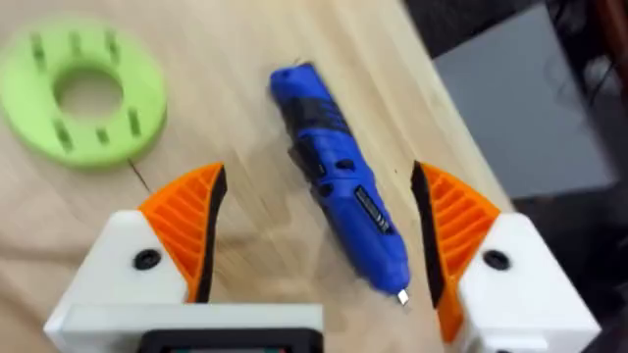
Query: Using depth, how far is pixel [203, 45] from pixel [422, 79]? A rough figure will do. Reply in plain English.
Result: The distance from pixel [203, 45] to pixel [422, 79] is 10 in.
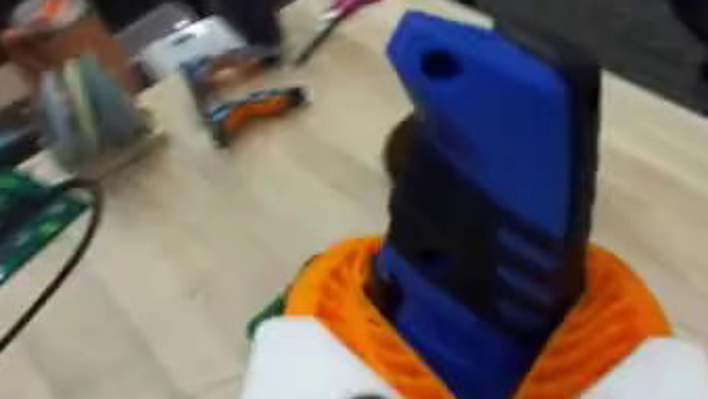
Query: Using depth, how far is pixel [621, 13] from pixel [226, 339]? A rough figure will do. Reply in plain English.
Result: The distance from pixel [621, 13] to pixel [226, 339] is 81 in.
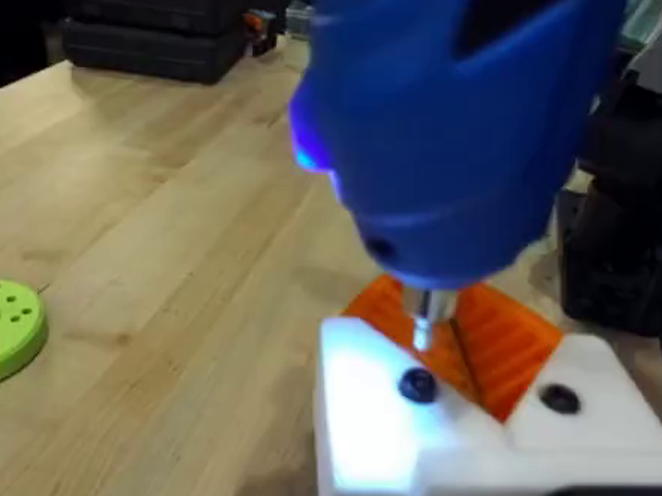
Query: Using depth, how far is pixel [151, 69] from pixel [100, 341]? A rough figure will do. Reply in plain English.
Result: The distance from pixel [151, 69] to pixel [100, 341] is 20 in.
